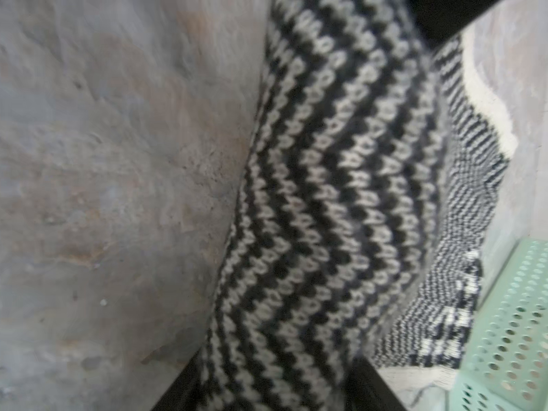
Prompt: I want to know how far the spot at pixel <67, 91> is from the camera. Use meters. A rough figure will do. Number only.
Response: 0.06

Prompt: I want to know how far the spot at pixel <90, 241> is from the camera. Use meters. A rough figure will do. Number only.
Response: 0.07

Prompt: I want to know how far the spot at pixel <144, 217> is from the camera. Use meters. A rough figure will do. Number only.
Response: 0.08

Prompt: I want to know how far the spot at pixel <200, 309> is from the camera. Use meters. A rough figure will do. Number only.
Response: 0.09

Prompt: I want to know how far the spot at pixel <172, 346> is from the camera. Use meters. A rough figure will do. Number only.
Response: 0.09

Prompt: I want to know how far the spot at pixel <213, 122> is from the camera. Use meters. A rough figure will do. Number only.
Response: 0.08

Prompt: Give the depth of the spot at pixel <88, 41> relative to the camera. Use meters. A rough figure will do. Number only.
Response: 0.06

